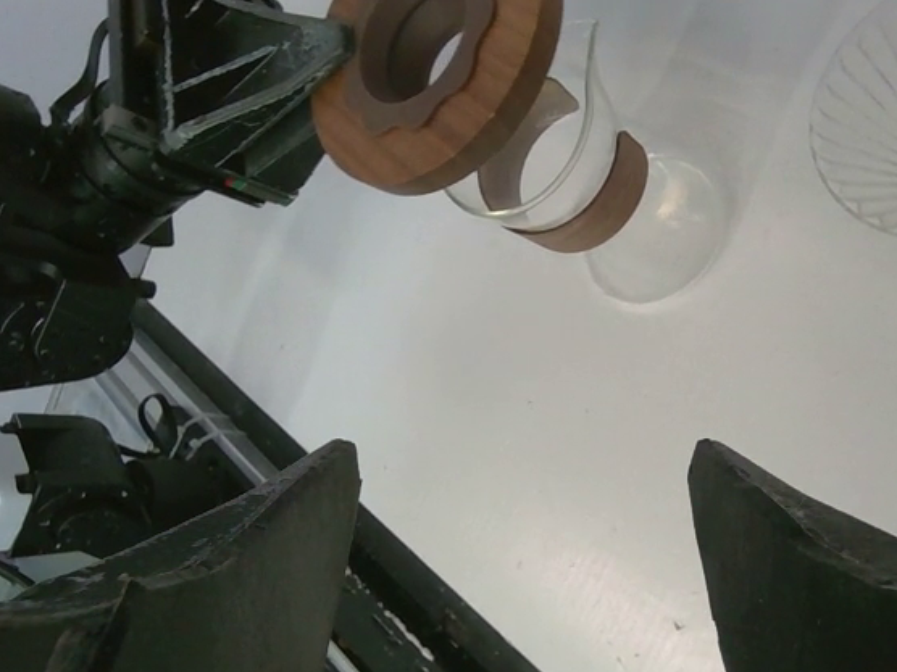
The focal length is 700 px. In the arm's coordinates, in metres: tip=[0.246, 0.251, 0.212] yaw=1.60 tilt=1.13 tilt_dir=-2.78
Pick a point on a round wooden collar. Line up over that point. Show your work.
Round wooden collar: at (408, 131)
Spot straight below the gripper: (776, 464)
Offset right in the image ≈ -0.062 m
Offset up in the image ≈ 0.103 m
Image right, in the arm's axes = (cos(yaw), sin(yaw)) = (cos(1.60), sin(1.60)) = (-0.029, 1.000)
Image up, in the arm's axes = (-sin(yaw), cos(yaw)) = (-1.000, -0.029)
Move = offset right × image right + offset up × image up = -0.062 × (-0.029, 1.000) + 0.103 × (-1.000, -0.029) = (-0.101, -0.065) m
Goal = tip + move = (0.246, 0.251) + (-0.101, -0.065) = (0.145, 0.186) m
Length of the move = √((-0.101)² + (-0.065)²) = 0.120 m
Already lined up (within 0.02 m)? 0.120 ≥ 0.02, so no
